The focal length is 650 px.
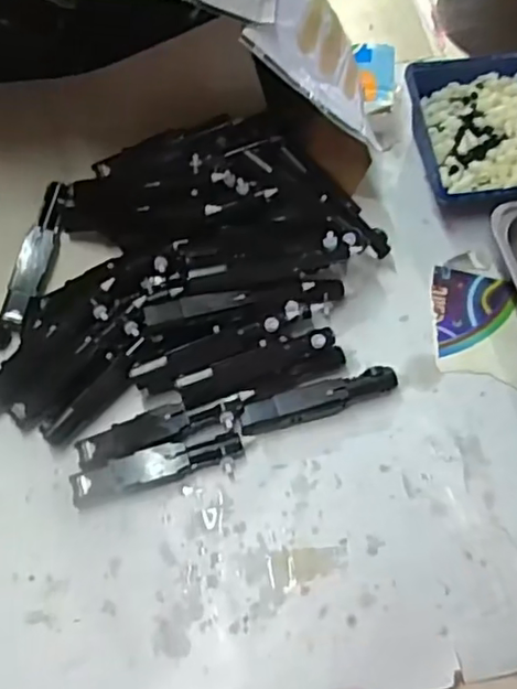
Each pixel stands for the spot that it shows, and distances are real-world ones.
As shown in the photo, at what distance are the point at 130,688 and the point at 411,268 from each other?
362mm

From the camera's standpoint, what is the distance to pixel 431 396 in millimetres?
484

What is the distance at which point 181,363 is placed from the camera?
460 millimetres

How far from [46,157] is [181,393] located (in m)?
0.248

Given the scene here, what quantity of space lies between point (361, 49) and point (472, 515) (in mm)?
412

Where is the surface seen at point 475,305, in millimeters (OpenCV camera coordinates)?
(171, -31, 513)

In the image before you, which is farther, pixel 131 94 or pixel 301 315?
pixel 131 94

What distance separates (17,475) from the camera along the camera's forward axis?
0.468 meters

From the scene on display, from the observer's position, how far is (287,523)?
451 millimetres

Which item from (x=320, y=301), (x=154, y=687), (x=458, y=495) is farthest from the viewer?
(x=320, y=301)

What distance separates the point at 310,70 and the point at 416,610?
0.357 m

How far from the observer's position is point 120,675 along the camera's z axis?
16.12 inches

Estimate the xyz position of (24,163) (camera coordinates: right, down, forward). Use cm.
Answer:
(-19.7, -15.2, 53.5)

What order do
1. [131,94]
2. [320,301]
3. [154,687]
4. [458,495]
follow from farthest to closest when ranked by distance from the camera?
[131,94] → [320,301] → [458,495] → [154,687]

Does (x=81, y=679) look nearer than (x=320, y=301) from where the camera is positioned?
Yes

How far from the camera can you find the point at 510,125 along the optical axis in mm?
529

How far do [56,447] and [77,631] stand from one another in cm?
12.4

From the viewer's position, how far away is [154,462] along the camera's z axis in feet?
1.466

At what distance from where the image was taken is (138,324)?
1.581 ft

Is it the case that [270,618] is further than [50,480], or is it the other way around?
[50,480]

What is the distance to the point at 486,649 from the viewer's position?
412 millimetres

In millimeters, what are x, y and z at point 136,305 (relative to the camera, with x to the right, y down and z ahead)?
(-92, -29, 486)

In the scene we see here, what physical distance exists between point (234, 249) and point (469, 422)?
0.691 ft
